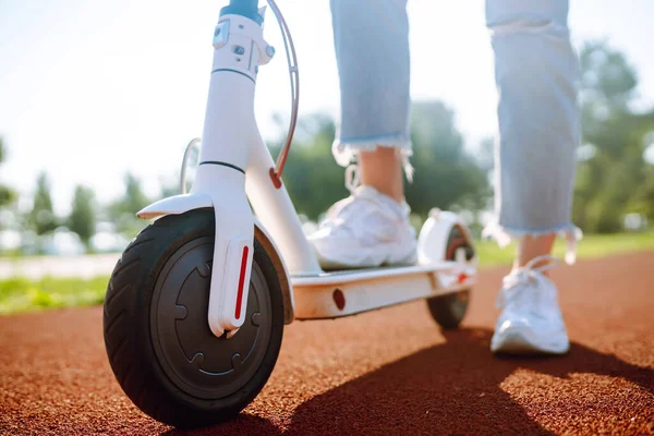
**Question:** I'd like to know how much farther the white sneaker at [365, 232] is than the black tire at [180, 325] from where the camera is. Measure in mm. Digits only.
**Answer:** 306

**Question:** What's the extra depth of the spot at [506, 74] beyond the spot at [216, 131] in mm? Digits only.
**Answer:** 270

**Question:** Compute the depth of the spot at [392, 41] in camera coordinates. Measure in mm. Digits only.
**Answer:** 1149

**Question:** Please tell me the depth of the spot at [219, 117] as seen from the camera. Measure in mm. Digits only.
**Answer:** 958

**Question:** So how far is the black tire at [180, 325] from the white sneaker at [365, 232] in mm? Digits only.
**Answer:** 380

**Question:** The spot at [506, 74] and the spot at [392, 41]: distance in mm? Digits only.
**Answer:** 191

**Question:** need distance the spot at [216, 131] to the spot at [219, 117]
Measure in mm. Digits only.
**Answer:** 17

